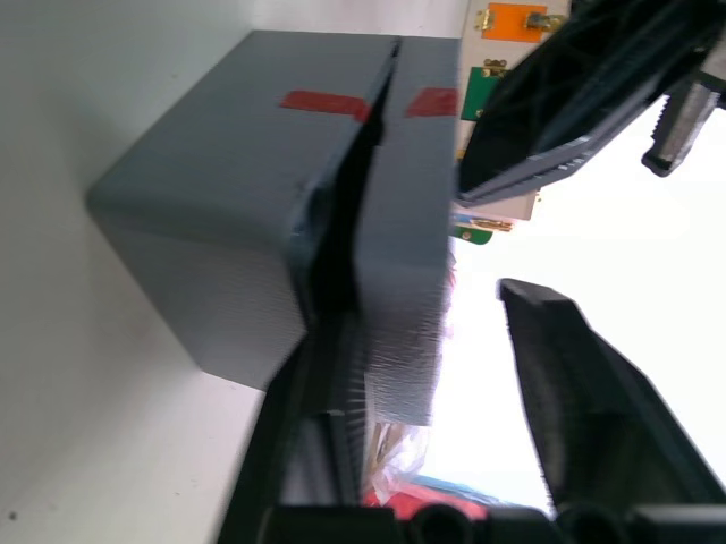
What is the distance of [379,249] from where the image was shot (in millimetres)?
72

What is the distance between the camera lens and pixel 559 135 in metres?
0.098

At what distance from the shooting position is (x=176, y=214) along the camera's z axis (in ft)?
0.247

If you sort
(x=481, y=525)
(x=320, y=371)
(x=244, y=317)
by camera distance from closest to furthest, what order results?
1. (x=481, y=525)
2. (x=320, y=371)
3. (x=244, y=317)

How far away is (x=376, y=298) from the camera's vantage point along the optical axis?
78 mm

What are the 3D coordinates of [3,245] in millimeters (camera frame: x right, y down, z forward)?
(-54, -4, 65)

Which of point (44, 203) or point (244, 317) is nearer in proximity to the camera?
point (44, 203)

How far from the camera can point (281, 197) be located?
0.076 m

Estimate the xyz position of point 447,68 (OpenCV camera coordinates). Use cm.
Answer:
(1.9, -4.8, 10.4)

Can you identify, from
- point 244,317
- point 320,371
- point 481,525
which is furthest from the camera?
point 244,317

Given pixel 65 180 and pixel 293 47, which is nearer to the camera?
pixel 65 180

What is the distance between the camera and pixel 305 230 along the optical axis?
0.077 metres

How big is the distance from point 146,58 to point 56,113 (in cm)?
2.2

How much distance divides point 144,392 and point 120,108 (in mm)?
65

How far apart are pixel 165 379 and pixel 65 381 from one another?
1.25 inches

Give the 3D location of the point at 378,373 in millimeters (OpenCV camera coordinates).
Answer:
(3, 23, 98)

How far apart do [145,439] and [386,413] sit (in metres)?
0.061

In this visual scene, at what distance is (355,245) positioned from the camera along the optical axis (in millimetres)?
72

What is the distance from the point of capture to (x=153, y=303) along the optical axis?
10.0cm

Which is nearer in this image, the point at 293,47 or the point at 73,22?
the point at 73,22

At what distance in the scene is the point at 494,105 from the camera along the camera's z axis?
107 millimetres

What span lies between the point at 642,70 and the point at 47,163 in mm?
119

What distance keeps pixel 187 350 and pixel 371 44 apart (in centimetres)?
9.4
